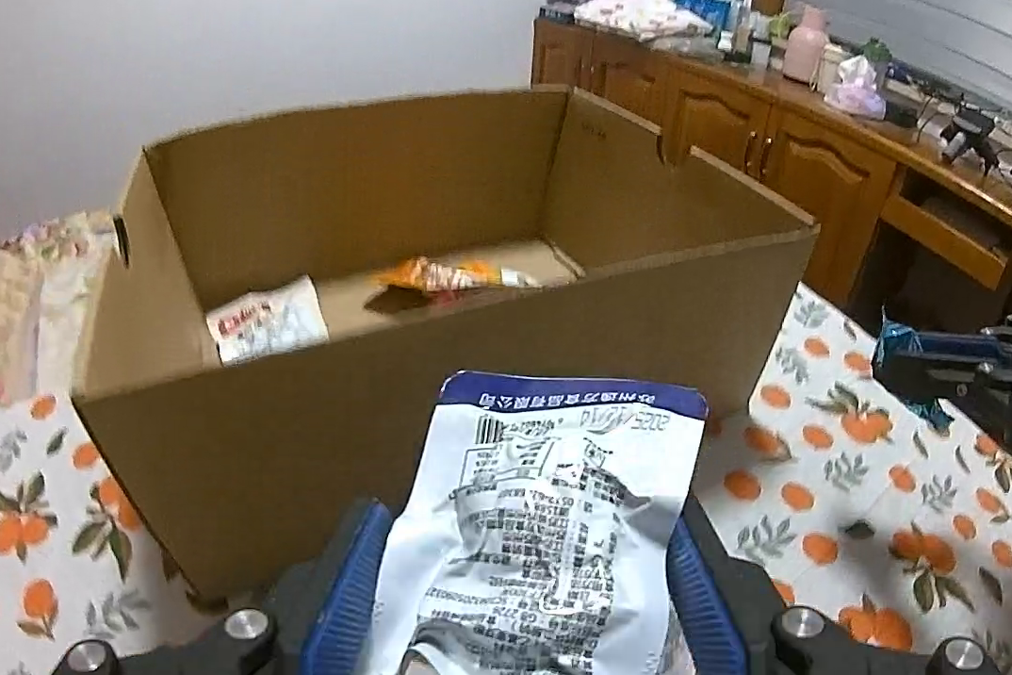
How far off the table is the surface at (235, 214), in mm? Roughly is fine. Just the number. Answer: 62
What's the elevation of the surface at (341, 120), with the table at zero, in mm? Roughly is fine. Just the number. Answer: 110
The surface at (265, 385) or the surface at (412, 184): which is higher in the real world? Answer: surface at (265, 385)
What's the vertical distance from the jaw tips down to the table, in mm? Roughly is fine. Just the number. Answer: 108
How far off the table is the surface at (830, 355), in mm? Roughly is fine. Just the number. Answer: 0
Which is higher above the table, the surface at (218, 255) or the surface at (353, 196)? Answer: surface at (353, 196)
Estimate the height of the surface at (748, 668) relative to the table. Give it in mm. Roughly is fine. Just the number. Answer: 144
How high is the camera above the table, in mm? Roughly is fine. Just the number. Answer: 219
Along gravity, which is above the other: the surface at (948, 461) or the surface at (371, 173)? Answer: surface at (371, 173)
